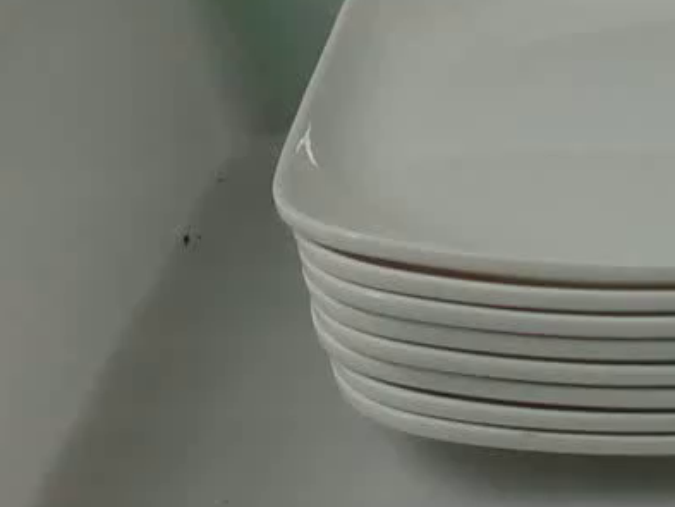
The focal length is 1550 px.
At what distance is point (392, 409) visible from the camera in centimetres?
38.1

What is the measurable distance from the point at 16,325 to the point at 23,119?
6.0 cm

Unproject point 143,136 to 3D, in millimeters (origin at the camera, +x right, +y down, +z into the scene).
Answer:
(-62, -38, 534)

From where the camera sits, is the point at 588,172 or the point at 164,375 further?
the point at 164,375

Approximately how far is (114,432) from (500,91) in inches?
5.76

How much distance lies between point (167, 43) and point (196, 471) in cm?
19.2

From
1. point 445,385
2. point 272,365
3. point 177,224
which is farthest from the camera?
point 177,224

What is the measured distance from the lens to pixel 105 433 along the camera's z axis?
1.489 feet

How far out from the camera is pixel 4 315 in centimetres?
43.1

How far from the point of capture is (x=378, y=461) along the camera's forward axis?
0.420 meters

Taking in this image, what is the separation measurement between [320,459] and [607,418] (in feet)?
0.300

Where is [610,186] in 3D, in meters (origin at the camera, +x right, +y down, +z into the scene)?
(0.069, -0.018, 0.396)

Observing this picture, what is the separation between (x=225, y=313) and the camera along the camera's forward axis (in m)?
0.505

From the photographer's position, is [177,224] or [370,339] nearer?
[370,339]

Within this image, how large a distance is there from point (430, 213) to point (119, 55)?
0.169 metres

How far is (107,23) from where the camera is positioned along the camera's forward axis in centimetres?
51.9

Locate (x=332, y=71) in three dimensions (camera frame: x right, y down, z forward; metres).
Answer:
(-0.001, -0.052, 0.457)

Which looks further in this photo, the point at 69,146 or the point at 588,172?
the point at 69,146

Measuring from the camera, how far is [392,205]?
397 millimetres

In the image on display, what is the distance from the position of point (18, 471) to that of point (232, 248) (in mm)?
142

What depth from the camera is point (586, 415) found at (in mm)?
367

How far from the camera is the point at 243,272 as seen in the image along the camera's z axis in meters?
0.529

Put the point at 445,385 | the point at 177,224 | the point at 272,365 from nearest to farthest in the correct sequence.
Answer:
the point at 445,385, the point at 272,365, the point at 177,224
